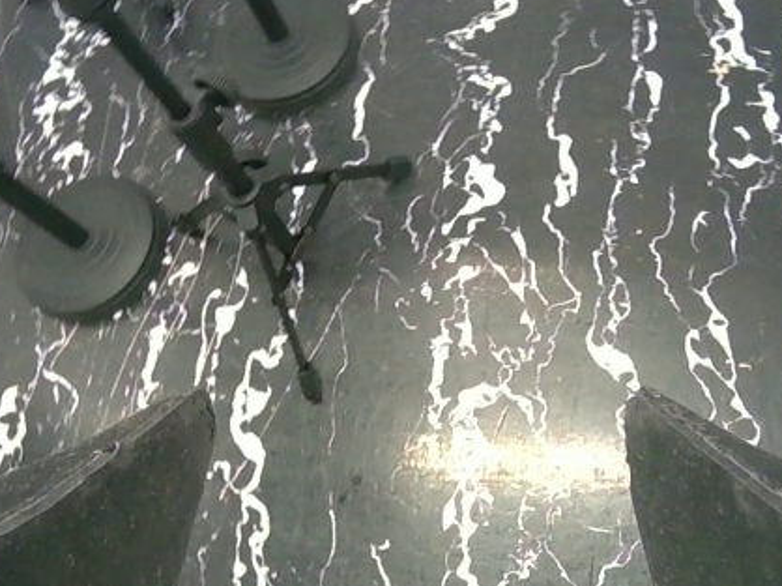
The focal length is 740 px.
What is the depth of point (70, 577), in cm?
9.0
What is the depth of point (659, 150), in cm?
46.3
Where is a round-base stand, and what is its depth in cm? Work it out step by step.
Location: (86, 285)
Edges: (36, 304), (149, 197)
Span in the image = √((149 − 36)² + (304 − 197)²) = 156 px
Physical span ≈ 10.5 cm
Depth = focal length × physical span / span in the image = 740 × 10.5 / 156 = 49.8 cm
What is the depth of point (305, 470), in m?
0.43
